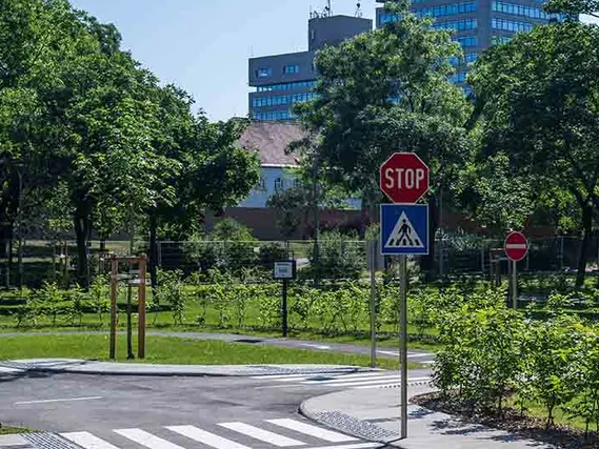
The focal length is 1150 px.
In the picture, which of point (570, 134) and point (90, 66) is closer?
point (570, 134)

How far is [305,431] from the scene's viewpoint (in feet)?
47.8

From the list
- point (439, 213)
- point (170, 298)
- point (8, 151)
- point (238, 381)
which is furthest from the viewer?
point (439, 213)

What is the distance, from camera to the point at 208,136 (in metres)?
62.6

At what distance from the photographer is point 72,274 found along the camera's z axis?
56776 millimetres

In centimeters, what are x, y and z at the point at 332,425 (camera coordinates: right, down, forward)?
(43, 263, 1506)

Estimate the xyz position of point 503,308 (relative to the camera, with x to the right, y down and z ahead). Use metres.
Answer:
(3.16, 1.31, 17.59)

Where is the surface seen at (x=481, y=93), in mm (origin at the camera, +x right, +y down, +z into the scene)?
(10595, -7672, 66115)

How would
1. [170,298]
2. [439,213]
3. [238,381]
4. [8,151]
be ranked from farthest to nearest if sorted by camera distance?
[439,213], [8,151], [170,298], [238,381]

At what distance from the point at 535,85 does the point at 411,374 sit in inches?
1088

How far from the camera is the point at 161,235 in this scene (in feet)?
233

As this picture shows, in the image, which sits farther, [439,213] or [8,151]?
[439,213]

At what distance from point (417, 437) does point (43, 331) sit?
2389 centimetres

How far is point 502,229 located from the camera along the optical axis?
179ft

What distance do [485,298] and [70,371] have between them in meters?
8.29

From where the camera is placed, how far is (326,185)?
247 feet

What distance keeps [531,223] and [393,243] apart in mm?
62271

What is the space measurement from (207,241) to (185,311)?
1584cm

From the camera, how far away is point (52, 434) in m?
14.5

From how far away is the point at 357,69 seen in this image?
6383 cm

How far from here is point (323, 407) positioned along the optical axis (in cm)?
1674

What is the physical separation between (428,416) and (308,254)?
1829 inches
